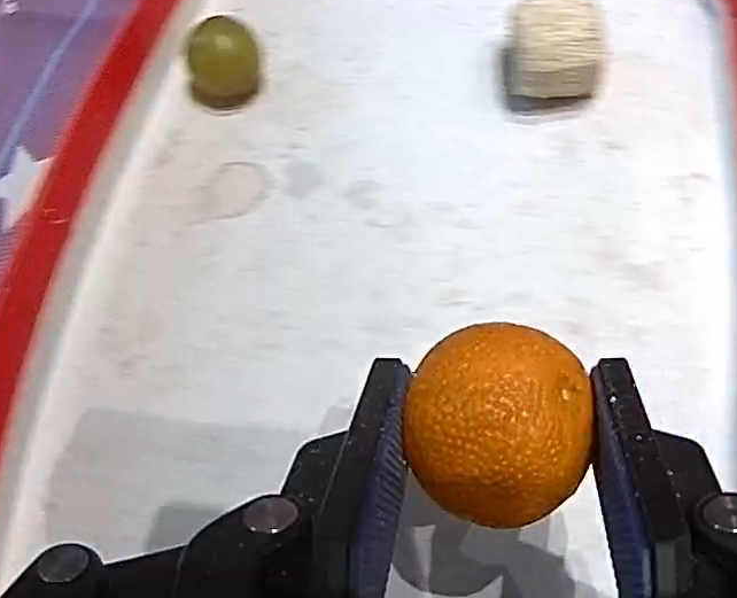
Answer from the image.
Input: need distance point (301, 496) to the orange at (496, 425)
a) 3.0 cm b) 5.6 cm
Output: a
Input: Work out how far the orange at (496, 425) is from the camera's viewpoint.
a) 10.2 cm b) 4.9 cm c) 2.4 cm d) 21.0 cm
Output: a
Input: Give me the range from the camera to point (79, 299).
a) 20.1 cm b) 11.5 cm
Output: a
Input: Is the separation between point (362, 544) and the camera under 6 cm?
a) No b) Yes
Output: a
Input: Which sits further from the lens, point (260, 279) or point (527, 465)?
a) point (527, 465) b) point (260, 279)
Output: b
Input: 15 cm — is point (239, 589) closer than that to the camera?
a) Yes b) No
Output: a
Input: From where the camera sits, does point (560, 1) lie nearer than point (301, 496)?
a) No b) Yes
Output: a
